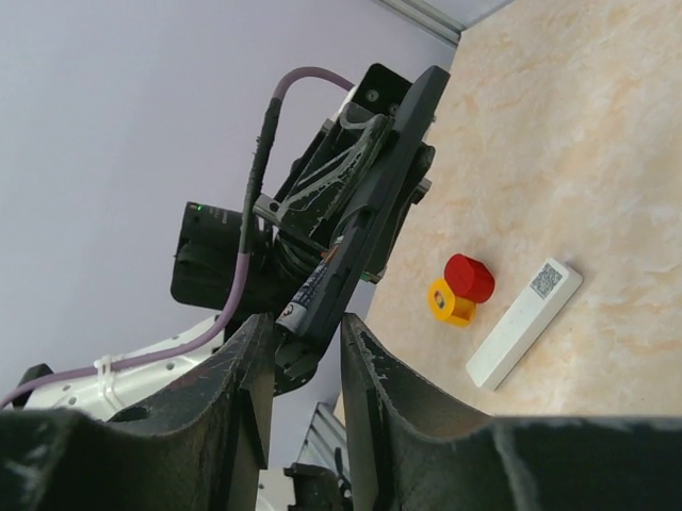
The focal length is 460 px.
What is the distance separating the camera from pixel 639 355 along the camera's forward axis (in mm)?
368

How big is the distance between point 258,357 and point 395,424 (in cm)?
4.7

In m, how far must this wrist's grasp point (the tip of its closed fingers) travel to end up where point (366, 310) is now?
0.69

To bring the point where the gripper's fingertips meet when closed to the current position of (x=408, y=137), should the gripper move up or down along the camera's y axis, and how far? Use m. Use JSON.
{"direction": "up", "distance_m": 0.068}

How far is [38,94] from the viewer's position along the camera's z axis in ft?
2.10

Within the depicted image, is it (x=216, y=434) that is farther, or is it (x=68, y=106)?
(x=68, y=106)

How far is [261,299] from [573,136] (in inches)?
15.18

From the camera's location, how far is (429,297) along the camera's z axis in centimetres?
58.8

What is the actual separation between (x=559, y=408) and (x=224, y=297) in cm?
30.8

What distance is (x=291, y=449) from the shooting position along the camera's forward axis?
2.714 feet

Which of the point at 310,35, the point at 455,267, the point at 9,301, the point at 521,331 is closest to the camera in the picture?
the point at 521,331

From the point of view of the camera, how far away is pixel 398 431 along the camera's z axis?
0.06 m

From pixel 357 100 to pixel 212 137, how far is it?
18.96 inches

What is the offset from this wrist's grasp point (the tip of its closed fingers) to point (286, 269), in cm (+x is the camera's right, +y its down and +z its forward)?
(-2.7, -1.2, 16.9)

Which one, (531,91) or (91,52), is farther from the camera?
(91,52)

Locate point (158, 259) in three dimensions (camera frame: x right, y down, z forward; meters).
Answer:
(-0.290, 0.006, 0.715)

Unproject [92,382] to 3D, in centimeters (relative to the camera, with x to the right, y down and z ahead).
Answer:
(-20.1, 10.3, 35.9)

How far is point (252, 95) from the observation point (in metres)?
0.75

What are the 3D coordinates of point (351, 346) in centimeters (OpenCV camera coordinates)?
(0.2, 2.2, 11.3)

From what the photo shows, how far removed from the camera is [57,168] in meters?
0.66

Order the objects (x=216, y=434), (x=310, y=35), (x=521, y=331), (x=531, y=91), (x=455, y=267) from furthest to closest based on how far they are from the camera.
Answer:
(x=310, y=35) → (x=531, y=91) → (x=455, y=267) → (x=521, y=331) → (x=216, y=434)

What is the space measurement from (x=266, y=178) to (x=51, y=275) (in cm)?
36.1

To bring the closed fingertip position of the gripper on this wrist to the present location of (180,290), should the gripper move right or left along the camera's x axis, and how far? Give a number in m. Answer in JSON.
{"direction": "left", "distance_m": 0.104}

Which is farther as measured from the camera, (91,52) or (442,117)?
(442,117)

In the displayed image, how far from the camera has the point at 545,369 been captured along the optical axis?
0.44 meters

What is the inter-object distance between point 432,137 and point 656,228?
454mm

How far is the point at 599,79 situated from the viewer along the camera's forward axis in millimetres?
501
